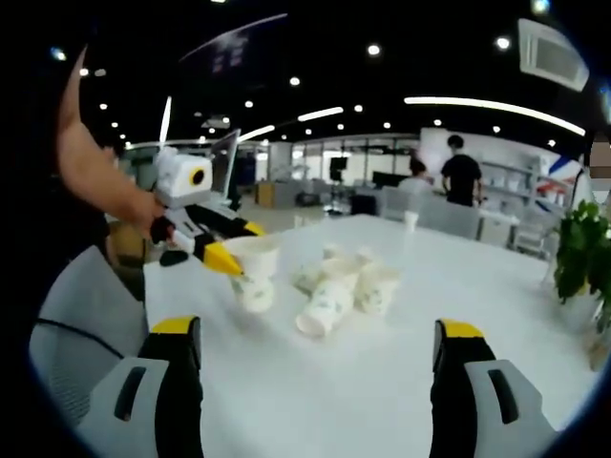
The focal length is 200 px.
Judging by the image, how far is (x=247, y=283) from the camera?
22.6 centimetres

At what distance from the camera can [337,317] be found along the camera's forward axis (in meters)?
0.29

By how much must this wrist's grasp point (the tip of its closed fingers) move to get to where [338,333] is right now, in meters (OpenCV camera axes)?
(0.027, 0.109, 0.171)

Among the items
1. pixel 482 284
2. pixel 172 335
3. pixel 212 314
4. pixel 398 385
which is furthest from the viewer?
pixel 482 284

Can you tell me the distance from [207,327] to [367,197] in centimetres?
446.5

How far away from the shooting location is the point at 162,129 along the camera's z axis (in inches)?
151.78

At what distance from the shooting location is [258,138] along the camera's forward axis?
5370 millimetres

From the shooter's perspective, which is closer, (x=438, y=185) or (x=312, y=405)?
(x=312, y=405)

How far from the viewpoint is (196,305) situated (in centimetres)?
33.2

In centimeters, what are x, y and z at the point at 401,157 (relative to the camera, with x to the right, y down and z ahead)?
(235.0, -202.9, 488.2)

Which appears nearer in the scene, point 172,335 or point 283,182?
point 172,335

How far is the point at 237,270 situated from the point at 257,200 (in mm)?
5558

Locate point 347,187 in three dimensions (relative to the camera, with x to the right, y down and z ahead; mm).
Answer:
(886, -1206, 5276)

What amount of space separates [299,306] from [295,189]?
516.4 centimetres

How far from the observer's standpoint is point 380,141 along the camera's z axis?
5.04 metres

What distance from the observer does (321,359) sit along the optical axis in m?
0.24

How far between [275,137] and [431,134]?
14.045 feet

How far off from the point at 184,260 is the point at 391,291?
1.833 feet

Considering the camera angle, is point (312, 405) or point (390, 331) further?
point (390, 331)

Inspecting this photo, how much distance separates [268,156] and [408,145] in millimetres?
3852

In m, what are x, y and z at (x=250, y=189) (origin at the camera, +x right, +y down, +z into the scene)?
(-1.877, -1.263, 5.624)

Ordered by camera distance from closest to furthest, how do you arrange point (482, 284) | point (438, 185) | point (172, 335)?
point (172, 335), point (482, 284), point (438, 185)

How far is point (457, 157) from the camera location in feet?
5.97

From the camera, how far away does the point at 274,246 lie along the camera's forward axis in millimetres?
243

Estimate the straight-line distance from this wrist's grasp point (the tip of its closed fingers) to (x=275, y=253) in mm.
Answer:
124

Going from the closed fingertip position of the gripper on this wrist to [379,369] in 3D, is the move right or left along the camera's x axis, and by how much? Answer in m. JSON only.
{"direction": "right", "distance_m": 0.077}

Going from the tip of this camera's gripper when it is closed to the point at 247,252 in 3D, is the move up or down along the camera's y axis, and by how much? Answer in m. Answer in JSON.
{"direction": "up", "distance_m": 0.031}
